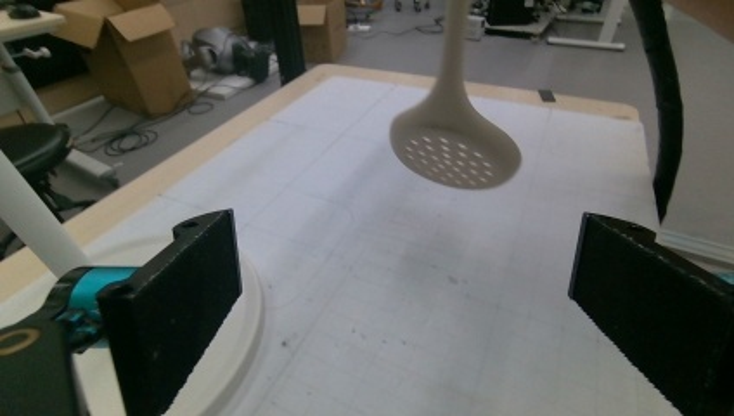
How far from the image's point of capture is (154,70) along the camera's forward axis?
195.7 cm

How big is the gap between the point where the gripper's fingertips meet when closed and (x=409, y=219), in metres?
0.27

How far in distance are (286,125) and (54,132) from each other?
847mm

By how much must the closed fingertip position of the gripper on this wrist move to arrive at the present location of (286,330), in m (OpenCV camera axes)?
(-0.072, 0.087, 0.178)

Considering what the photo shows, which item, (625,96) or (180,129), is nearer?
(180,129)

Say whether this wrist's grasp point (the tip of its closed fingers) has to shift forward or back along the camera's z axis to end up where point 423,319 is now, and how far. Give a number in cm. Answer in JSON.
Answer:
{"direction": "forward", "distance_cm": 18.1}

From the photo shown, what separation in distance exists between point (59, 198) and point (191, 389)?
110.9 cm

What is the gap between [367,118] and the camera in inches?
22.12

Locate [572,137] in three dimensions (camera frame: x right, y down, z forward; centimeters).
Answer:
(27.4, -9.4, 50.0)

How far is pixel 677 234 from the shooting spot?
1.23 meters

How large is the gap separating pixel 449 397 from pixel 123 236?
13.59 inches

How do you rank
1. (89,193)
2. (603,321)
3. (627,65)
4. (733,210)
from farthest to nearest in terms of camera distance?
(627,65), (89,193), (733,210), (603,321)

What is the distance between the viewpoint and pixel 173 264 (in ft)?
0.22

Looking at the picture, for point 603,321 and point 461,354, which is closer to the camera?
point 603,321

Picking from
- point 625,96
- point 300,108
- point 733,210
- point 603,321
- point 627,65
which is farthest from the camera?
point 627,65

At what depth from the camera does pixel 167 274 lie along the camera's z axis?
0.214 feet

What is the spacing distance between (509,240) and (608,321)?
0.30 meters

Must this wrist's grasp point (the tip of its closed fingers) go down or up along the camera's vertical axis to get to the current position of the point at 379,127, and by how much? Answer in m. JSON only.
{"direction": "up", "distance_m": 0.123}

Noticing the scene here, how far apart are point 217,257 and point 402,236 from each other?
294mm

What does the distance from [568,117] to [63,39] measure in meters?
2.55

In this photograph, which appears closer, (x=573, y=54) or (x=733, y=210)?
(x=733, y=210)

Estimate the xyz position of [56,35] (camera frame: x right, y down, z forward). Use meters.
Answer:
(-1.561, -0.865, 1.873)

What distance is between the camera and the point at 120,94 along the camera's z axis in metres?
2.08

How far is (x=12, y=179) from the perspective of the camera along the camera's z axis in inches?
7.72

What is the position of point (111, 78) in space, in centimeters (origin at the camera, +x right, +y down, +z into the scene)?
(-138.3, -69.9, 201.7)

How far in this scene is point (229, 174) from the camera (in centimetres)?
46.1

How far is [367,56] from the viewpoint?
2783 millimetres
